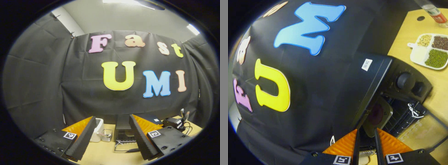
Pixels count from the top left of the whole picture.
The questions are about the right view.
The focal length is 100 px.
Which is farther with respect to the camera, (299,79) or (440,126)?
(299,79)

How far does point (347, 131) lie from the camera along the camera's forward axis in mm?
201

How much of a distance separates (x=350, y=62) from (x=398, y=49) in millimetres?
253

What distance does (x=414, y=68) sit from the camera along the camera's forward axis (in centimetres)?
14.2

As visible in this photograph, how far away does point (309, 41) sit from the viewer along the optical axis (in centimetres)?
39.3

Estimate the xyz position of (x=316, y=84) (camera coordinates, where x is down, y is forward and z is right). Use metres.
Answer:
(0.007, 0.466, -0.109)

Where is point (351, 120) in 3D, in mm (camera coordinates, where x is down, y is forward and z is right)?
(99, 201, 27)

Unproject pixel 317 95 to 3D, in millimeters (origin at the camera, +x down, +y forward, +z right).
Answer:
(73, 487, -111)

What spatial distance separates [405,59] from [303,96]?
0.524 m

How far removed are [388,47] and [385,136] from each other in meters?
0.497

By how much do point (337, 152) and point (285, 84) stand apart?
0.472m

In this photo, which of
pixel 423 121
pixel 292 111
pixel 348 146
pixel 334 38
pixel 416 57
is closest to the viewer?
pixel 348 146

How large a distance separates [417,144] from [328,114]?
18.91 inches

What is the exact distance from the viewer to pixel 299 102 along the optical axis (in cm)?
49.0

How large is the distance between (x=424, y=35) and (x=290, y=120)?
2.872 feet

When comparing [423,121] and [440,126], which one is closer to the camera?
[440,126]

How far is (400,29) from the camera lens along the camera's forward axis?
1.245ft

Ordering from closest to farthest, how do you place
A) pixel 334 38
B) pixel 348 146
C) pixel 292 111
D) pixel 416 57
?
pixel 348 146, pixel 416 57, pixel 334 38, pixel 292 111

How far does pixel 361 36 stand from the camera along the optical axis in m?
0.401

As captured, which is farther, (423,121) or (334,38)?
(334,38)

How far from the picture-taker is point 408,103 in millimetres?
174

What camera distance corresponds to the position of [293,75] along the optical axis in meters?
0.441

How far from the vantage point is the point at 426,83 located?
153mm
